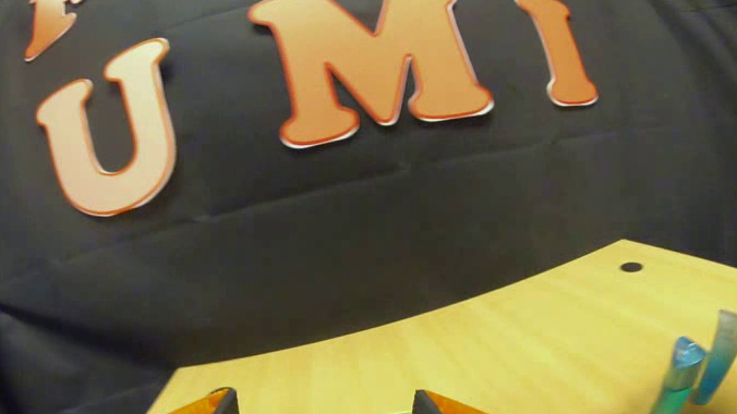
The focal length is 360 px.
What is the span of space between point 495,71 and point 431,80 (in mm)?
150

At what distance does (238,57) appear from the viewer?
0.523 metres

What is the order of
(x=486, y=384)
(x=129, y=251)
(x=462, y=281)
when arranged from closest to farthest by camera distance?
(x=486, y=384), (x=129, y=251), (x=462, y=281)

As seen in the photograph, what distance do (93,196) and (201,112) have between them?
0.274 m

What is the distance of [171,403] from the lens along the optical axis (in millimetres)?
469

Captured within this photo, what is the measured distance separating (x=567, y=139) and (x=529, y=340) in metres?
0.485

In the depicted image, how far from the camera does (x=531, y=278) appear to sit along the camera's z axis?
738 millimetres

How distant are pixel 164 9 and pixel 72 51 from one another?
0.221 metres

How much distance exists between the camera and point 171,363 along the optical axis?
1.936 ft

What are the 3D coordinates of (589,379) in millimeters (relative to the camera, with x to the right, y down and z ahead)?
(332, 262, 369)

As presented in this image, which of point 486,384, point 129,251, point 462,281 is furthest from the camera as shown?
point 462,281

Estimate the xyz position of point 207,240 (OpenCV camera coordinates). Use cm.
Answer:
(-28.3, 6.2, 56.7)

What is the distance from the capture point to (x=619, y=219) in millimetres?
764

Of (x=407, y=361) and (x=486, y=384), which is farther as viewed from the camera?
(x=407, y=361)

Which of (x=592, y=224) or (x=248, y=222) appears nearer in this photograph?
(x=248, y=222)

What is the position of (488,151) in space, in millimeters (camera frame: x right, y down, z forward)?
(237, -126, 650)

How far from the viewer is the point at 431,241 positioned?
66.0 centimetres

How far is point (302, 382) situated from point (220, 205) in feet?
1.255

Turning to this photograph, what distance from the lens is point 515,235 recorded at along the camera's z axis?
2.298 ft

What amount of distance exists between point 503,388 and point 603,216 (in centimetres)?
58.7

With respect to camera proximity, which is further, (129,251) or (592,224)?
(592,224)

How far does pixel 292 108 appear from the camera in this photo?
0.559m

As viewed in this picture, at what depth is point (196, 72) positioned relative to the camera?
51.2cm
